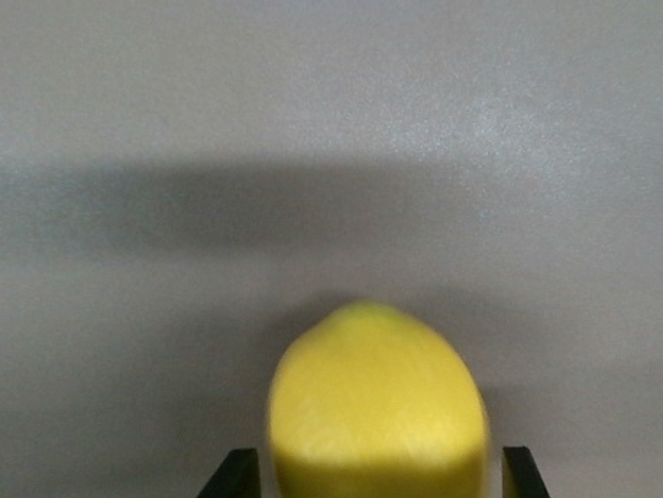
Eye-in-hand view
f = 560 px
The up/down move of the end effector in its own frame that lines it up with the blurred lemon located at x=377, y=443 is 2.0 cm up.
